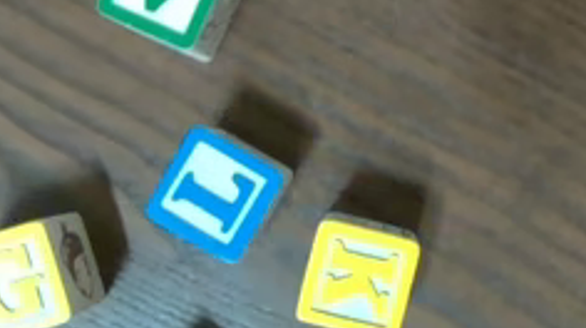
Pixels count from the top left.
To keep a tool well away from the blue cube near (x=212, y=202), on which side of the yellow block near (x=361, y=254) should it wait, left or right in the image? Answer: right
To find the blue cube near (x=212, y=202) in the image after spotting the yellow block near (x=361, y=254), should I look right or left? Answer: left
